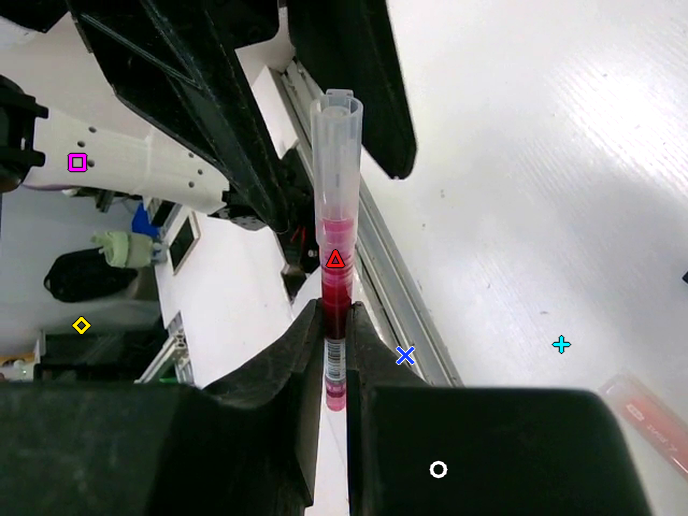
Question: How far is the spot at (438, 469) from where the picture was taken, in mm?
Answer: about 30 mm

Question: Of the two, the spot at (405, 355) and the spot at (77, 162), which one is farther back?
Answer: the spot at (405, 355)

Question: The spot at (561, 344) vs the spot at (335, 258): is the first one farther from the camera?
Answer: yes

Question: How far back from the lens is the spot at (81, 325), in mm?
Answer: about 2665 mm

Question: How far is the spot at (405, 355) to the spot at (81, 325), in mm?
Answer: about 2848 mm

